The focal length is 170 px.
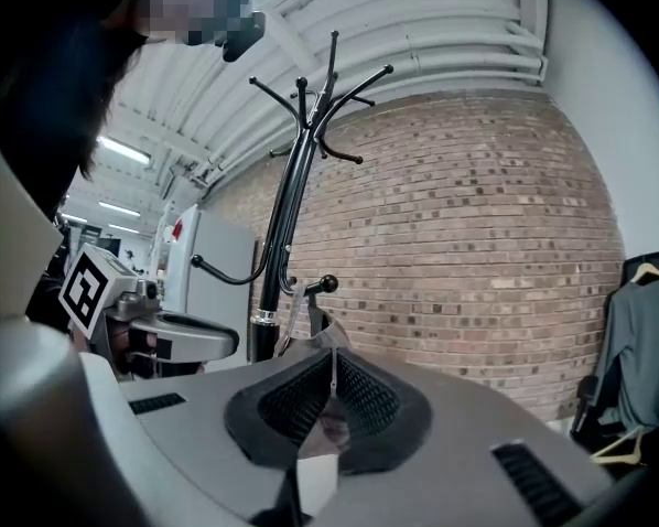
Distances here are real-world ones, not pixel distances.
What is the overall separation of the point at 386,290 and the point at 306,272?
1.755ft

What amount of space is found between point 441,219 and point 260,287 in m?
1.36

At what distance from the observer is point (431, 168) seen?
0.79 metres

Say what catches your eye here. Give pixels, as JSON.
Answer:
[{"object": "cap", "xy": [312, 314]}]

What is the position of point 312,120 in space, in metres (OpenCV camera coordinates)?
(-0.042, -0.330, 0.316)

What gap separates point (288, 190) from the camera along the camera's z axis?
29.6 cm

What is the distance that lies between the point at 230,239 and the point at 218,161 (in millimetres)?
1605

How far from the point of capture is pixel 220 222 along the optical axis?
111.2 centimetres

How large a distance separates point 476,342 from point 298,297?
2.798ft

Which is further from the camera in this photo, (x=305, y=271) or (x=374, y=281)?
(x=305, y=271)

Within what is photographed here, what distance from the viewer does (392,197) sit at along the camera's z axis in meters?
0.89

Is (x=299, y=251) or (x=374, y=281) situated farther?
(x=299, y=251)

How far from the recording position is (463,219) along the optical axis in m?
0.68

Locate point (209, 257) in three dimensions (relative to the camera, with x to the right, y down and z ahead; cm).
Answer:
(-84.5, -4.3, 104.1)

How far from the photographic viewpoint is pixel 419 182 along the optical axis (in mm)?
816

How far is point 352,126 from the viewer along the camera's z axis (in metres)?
1.15

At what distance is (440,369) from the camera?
0.62 m

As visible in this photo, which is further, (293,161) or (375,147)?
(375,147)
